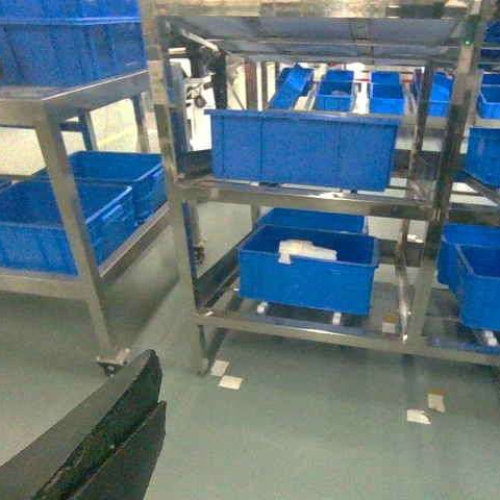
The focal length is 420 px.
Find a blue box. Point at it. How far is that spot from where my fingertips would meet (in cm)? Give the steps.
Where the fingertips would meet: pixel (337, 356), depth ≈ 10.0 cm
Blue box: pixel (317, 283), depth ≈ 128.1 cm
Forward = object depth − fingertip depth = 128.1 − 10.0 = 118.1 cm
Right of the fingertips ≈ 4.0 cm
Down from the fingertips ≈ 4.7 cm
Distance = √(forward² + right² + down²) = √(118.1² + 4.0² + 4.7²) = 118.3 cm
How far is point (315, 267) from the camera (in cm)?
125.9
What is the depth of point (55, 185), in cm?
104.7
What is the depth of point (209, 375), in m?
1.433
